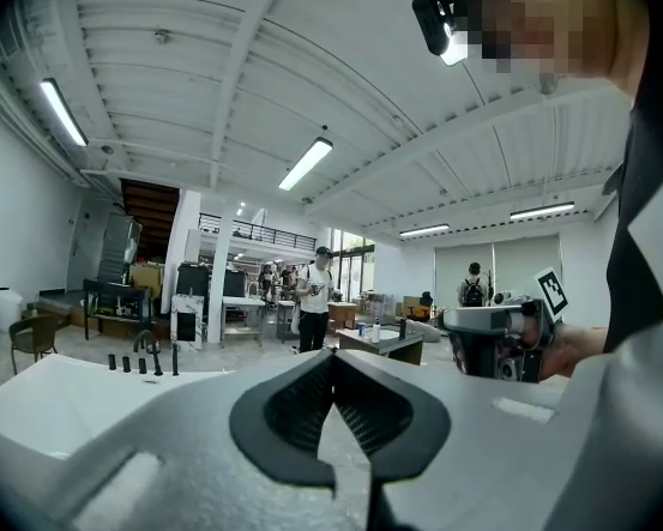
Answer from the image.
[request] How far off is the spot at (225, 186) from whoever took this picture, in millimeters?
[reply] I'd say 2963 mm.
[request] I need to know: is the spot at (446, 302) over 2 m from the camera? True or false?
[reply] true
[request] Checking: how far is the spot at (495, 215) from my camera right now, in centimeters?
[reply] Maybe 327.2 cm.
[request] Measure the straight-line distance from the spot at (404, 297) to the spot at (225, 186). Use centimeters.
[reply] Close to 571.1 cm.
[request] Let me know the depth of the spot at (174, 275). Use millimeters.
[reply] 2865 mm from the camera.
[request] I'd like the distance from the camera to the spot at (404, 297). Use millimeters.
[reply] 5639 mm from the camera.
